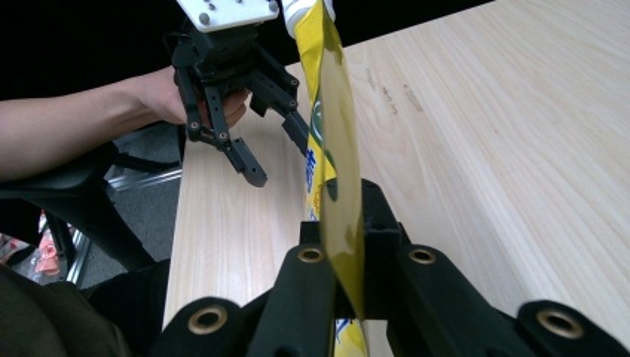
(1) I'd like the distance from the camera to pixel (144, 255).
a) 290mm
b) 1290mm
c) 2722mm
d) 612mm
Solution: d)
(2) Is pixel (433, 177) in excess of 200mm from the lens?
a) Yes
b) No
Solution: a)
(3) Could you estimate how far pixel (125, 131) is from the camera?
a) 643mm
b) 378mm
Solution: b)
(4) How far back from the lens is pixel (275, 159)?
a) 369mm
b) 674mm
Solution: a)
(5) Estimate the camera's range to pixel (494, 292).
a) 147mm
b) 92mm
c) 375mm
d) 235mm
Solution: d)
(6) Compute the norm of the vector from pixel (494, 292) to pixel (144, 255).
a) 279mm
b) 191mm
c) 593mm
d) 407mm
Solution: c)
